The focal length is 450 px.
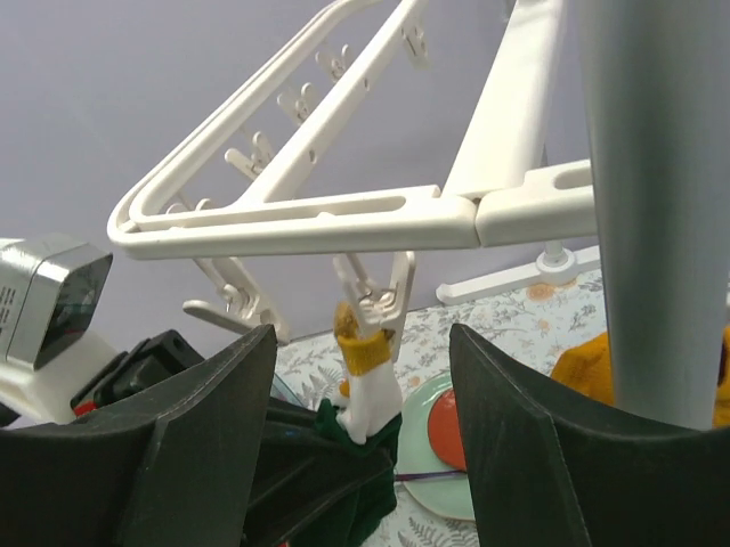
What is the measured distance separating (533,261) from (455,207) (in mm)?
633

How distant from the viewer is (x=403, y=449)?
0.557 m

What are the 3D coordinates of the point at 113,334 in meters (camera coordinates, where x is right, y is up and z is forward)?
(-0.493, -0.110, 0.870)

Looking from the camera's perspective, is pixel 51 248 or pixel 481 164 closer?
pixel 481 164

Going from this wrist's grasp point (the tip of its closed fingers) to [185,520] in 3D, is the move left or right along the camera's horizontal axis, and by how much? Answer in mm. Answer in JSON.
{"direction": "left", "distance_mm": 30}

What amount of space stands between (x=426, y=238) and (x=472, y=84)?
0.498 metres

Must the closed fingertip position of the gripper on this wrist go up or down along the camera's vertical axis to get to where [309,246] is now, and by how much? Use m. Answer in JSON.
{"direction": "up", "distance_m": 0.029}

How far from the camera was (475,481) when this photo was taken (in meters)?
0.115

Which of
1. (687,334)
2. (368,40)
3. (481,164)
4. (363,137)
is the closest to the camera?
(687,334)

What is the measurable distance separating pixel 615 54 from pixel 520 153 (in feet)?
0.202

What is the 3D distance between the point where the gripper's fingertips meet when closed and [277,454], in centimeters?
8.2

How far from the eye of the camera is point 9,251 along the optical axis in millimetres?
158

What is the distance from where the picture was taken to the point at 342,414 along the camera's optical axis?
0.195 metres

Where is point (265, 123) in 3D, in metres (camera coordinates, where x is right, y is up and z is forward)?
(-0.132, 0.205, 0.589)

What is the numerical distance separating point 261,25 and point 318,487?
511mm

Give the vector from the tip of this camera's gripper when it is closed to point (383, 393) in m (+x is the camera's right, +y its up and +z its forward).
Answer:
(0.009, -0.028, 0.033)

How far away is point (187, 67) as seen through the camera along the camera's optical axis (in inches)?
21.63

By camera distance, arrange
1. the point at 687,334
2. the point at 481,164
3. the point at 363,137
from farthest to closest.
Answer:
the point at 363,137
the point at 481,164
the point at 687,334

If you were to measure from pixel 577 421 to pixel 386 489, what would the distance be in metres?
0.172

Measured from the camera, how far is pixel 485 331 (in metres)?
0.664

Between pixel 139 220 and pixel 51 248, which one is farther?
pixel 139 220

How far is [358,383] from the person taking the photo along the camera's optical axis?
173mm

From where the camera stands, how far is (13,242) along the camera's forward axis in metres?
0.164

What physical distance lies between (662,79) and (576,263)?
65.3 centimetres

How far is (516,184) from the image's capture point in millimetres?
115

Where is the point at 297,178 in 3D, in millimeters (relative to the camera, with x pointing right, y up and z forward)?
(-29, 42, 188)

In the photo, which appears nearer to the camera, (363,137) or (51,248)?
(51,248)
